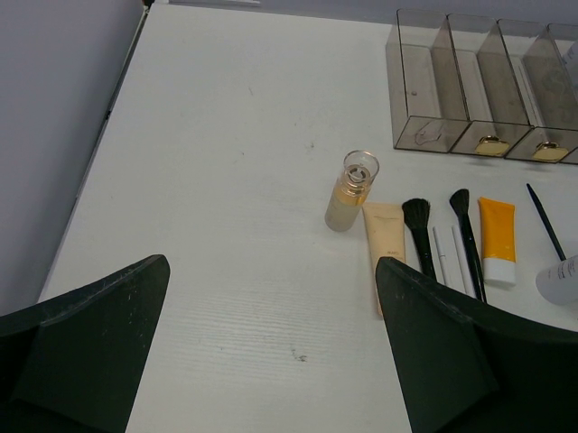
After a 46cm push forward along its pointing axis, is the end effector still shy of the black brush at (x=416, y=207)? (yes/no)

no

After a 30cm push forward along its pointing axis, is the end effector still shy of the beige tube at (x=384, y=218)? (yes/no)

no

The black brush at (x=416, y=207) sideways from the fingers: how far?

right 16.7cm

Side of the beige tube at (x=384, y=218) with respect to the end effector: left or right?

right

